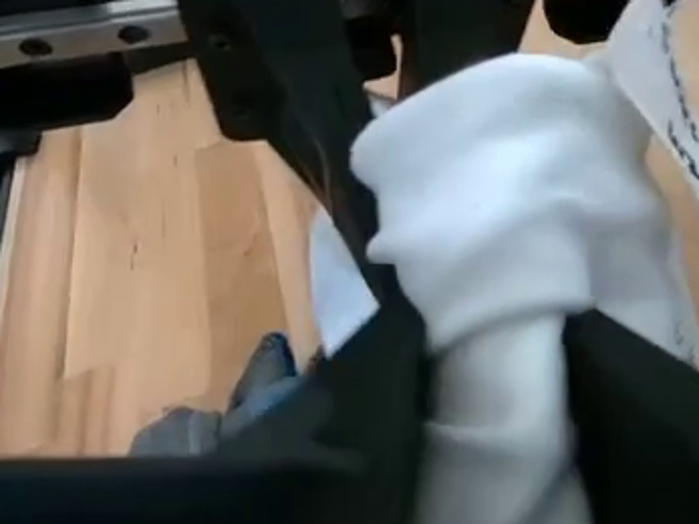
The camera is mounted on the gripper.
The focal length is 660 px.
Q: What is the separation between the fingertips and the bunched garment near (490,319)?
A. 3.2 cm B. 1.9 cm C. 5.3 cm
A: B.
